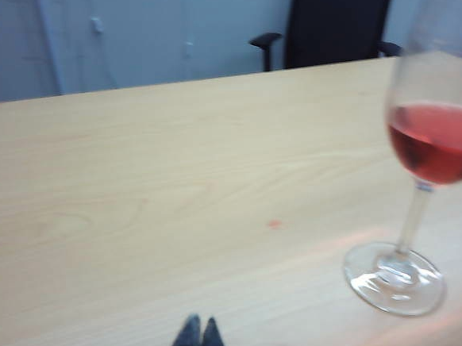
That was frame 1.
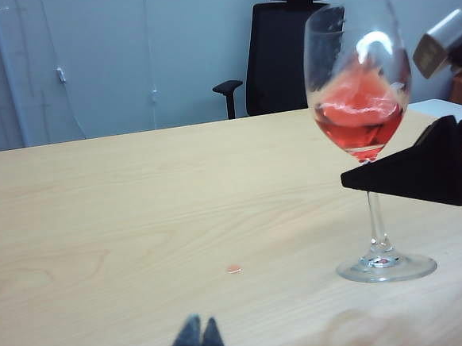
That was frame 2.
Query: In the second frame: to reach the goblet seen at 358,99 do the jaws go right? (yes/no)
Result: yes
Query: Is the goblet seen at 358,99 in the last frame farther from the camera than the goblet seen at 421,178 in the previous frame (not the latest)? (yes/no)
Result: yes
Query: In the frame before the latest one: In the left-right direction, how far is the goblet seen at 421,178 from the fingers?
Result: right 117 mm
